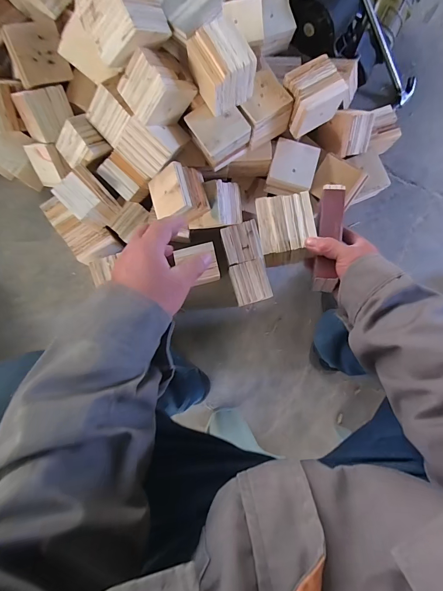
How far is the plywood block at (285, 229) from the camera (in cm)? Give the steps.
Edges: (281, 195), (293, 263)
True size ≈ 10.8 cm
Apparent size = √((293 − 281)² + (263 − 195)²) = 69 px
Focal length ≈ 330 px
Distance from the camera = focal length × true size ÷ apparent size = 330 × 10.8 ÷ 69 = 51.7 cm
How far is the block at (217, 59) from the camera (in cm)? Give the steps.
Edges: (199, 28), (245, 102)
True size ≈ 15.2 cm
Apparent size = √((245 − 199)² + (102 − 28)²) = 87 px
Distance from the camera = focal length × true size ÷ apparent size = 330 × 15.2 ÷ 87 = 57.7 cm
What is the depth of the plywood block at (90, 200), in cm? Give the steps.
Edges: (63, 178), (110, 225)
True size ≈ 14.5 cm
Apparent size = √((110 − 63)² + (225 − 178)²) = 66 px
Distance from the camera = focal length × true size ÷ apparent size = 330 × 14.5 ÷ 66 = 72.5 cm
